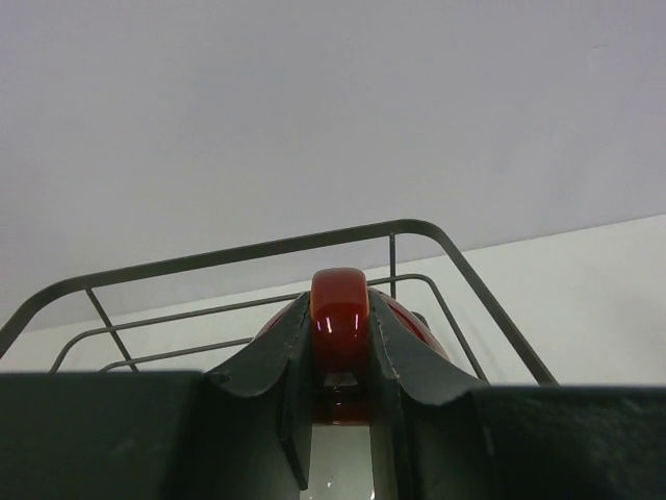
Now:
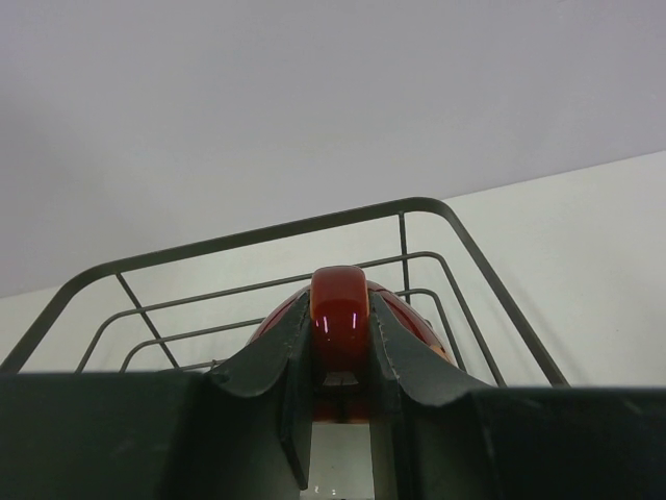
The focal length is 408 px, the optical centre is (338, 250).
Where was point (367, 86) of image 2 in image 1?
[377, 140]
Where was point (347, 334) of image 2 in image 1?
moved
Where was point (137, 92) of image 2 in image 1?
[102, 129]
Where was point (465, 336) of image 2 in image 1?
hidden
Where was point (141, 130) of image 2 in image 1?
[103, 173]
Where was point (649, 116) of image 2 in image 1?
out of view
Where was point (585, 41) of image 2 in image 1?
[614, 107]
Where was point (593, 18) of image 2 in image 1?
[625, 84]
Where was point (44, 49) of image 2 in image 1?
out of view
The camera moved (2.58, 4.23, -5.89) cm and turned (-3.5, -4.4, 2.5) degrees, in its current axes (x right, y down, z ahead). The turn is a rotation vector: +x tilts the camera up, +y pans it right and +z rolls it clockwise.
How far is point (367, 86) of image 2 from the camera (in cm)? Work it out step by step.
Match in image 1: (377, 140)
Lens distortion: small
Without the rotation = (377, 140) rotated by (3.5, 4.4, -2.5) degrees = (404, 109)
Parallax in x = 404 − 367 = 37 px
Pixels from centre = 404 − 338 = 66 px
Depth = (focal length × move right − pixels from centre × move ahead) / parallax = (408 × 2.58 − 66 × (-5.89)) / 37 = (1052.64 − (-388.74)) / 37 = 1441.38 / 37 = 39.0 cm
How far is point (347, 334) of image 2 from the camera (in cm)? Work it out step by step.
Match in image 1: it moved, so can't triangulate
Depth ≈ 11.3 cm
